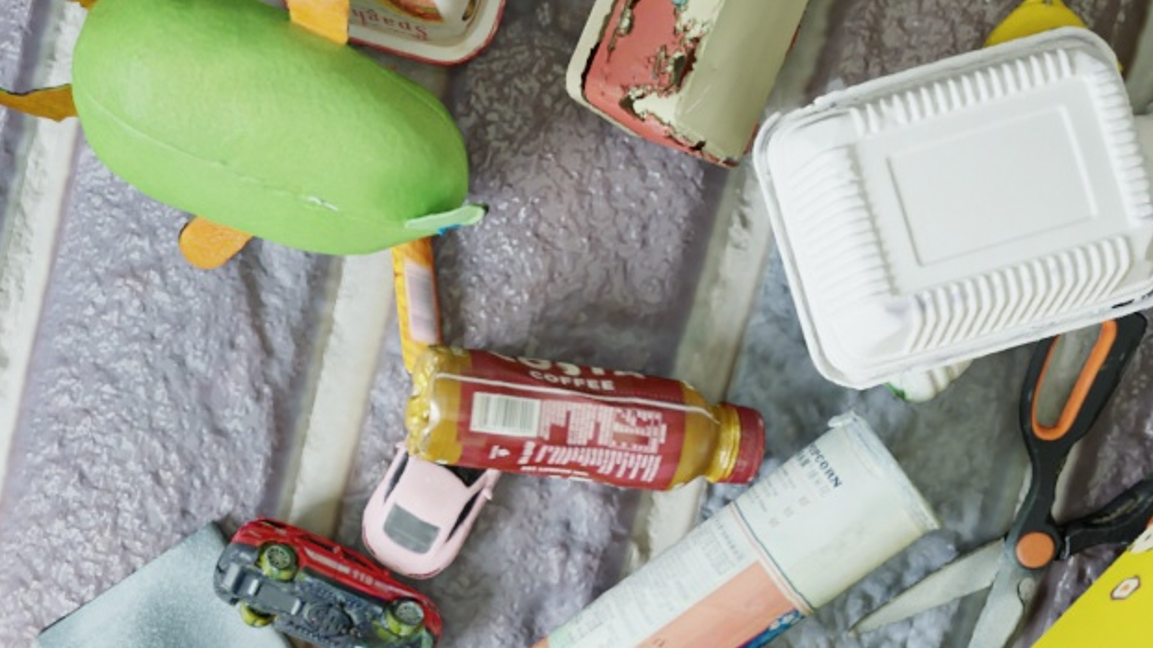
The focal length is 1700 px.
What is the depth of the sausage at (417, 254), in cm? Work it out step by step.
Edge pixels: (413, 68), (421, 359)
Physical size ≈ 14.9 cm
Size in pixels = √((421 - 413)² + (359 - 68)²) = 291 px
Depth = focal length · physical size / size in pixels = 1700 · 14.9 / 291 = 87.0 cm
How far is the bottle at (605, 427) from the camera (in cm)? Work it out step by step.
Edge pixels: (408, 400), (764, 445)
Physical size ≈ 17.7 cm
Size in pixels = √((764 - 408)² + (445 - 400)²) = 359 px
Depth = focal length · physical size / size in pixels = 1700 · 17.7 / 359 = 83.8 cm
